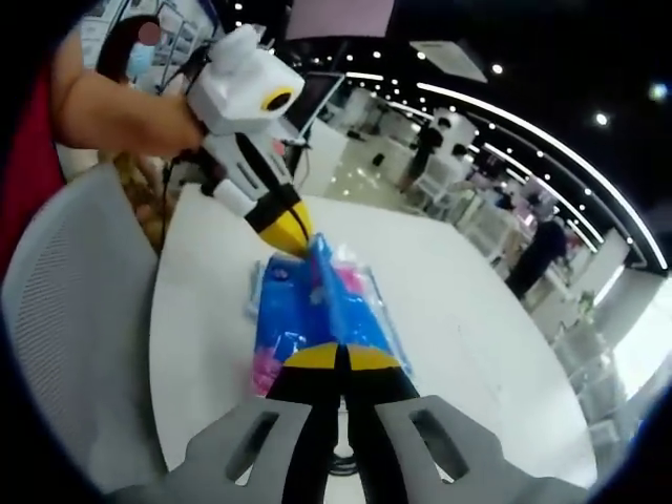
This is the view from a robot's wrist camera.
Query: Compare the spot at [288, 250] with the spot at [476, 102]: which one is closer to the camera?
a) the spot at [288, 250] b) the spot at [476, 102]
Result: a
Query: Compare the spot at [236, 300] with the spot at [361, 252]: which one is closer to the camera?
a) the spot at [236, 300] b) the spot at [361, 252]
Result: a
Query: Compare the spot at [528, 213] with the spot at [419, 316]: which one is closer to the camera?
a) the spot at [419, 316] b) the spot at [528, 213]
Result: a
Query: Give the depth of the spot at [436, 168] relative to the camera.
a) 269.1 centimeters b) 503.2 centimeters c) 940.9 centimeters
Result: a
Query: Can you measure the spot at [236, 300] to the spot at [419, 316]?
a) 21.7 centimeters b) 36.0 centimeters
Result: b
Query: In the actual world, the spot at [476, 102] is how far from the spot at [436, 168]?
a) 244.7 centimeters b) 122.2 centimeters c) 172.9 centimeters d) 86.3 centimeters
Result: a
